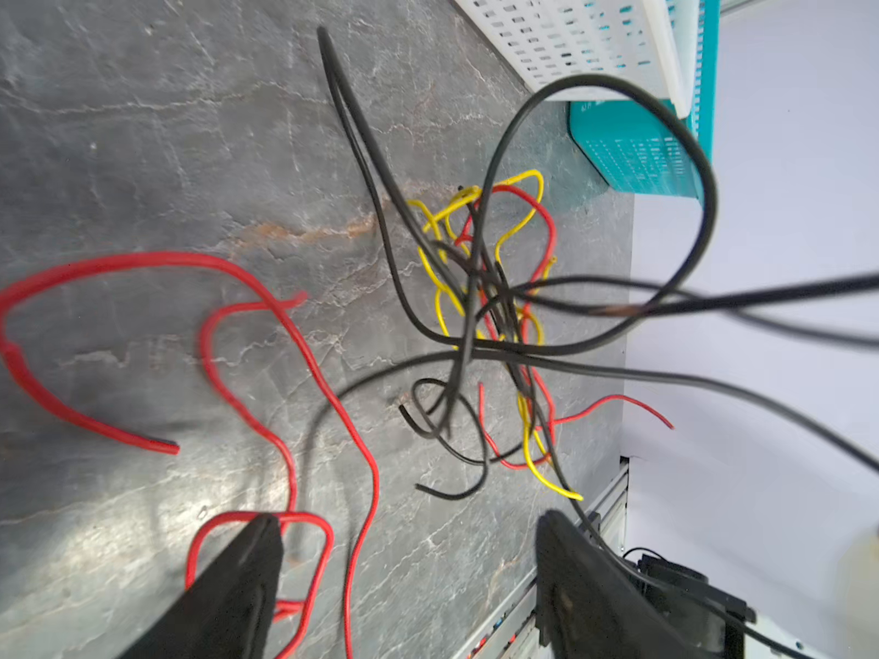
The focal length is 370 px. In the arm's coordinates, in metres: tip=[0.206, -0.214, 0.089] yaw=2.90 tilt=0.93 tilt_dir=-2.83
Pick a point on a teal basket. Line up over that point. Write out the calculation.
Teal basket: at (634, 152)
Spot straight below the gripper: (248, 461)
Offset right in the image ≈ 0.368 m
Offset up in the image ≈ 0.203 m
Image right, in the arm's axes = (cos(yaw), sin(yaw)) = (cos(2.90), sin(2.90)) = (-0.971, 0.239)
Image up, in the arm's axes = (-sin(yaw), cos(yaw)) = (-0.239, -0.971)
Move = offset right × image right + offset up × image up = 0.368 × (-0.971, 0.239) + 0.203 × (-0.239, -0.971) = (-0.406, -0.109) m
Target = tip + move = (0.206, -0.214) + (-0.406, -0.109) = (-0.200, -0.323) m
Distance to move = √((-0.406)² + (-0.109)²) = 0.420 m
Already lined up (within 0.02 m)? 0.420 ≥ 0.02, so no
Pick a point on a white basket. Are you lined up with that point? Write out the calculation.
White basket: at (631, 39)
Spot straight below the gripper: (248, 461)
Offset right in the image ≈ 0.176 m
Offset up in the image ≈ 0.197 m
Image right, in the arm's axes = (cos(yaw), sin(yaw)) = (cos(2.90), sin(2.90)) = (-0.971, 0.239)
Image up, in the arm's axes = (-sin(yaw), cos(yaw)) = (-0.239, -0.971)
Move = offset right × image right + offset up × image up = 0.176 × (-0.971, 0.239) + 0.197 × (-0.239, -0.971) = (-0.218, -0.149) m
Target = tip + move = (0.206, -0.214) + (-0.218, -0.149) = (-0.012, -0.363) m
Distance to move = √((-0.218)² + (-0.149)²) = 0.264 m
Lined up (within 0.02 m)? 0.264 ≥ 0.02, so no
